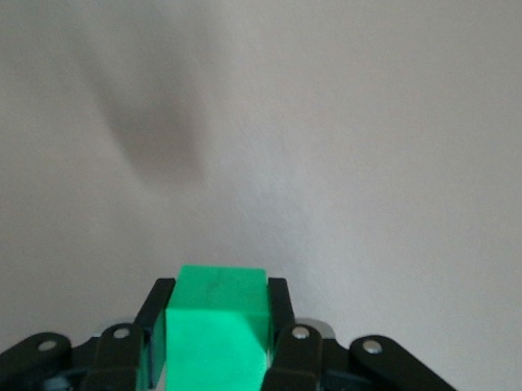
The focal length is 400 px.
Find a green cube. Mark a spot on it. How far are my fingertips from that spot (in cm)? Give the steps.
Where the fingertips would meet: at (221, 319), depth ≈ 16.4 cm
Green cube: at (217, 332), depth ≈ 12.6 cm
Forward = object depth - fingertip depth = 12.6 - 16.4 = -3.8 cm
Right of the fingertips ≈ 0.1 cm
Down from the fingertips ≈ -1.0 cm
Straight-line distance = √(forward² + right² + down²) = √((-3.8)² + 0.1² + (-1.0)²) = 3.9 cm
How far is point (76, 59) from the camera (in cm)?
20.8
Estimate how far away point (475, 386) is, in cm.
31.0
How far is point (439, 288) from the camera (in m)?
0.277
